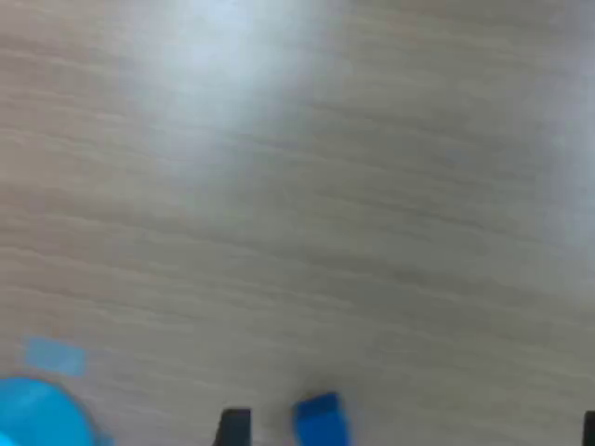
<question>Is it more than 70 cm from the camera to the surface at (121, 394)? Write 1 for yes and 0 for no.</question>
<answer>0</answer>
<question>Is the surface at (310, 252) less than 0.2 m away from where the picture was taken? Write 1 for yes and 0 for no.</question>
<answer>0</answer>
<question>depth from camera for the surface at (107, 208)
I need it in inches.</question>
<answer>It's 12.3 in away.</answer>
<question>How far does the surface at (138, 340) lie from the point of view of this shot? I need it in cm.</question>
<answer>Close to 31.8 cm.</answer>
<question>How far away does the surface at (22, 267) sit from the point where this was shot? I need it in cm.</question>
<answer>Around 31.5 cm.</answer>
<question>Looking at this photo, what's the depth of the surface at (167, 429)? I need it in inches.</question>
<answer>Somewhere near 12.7 in.</answer>
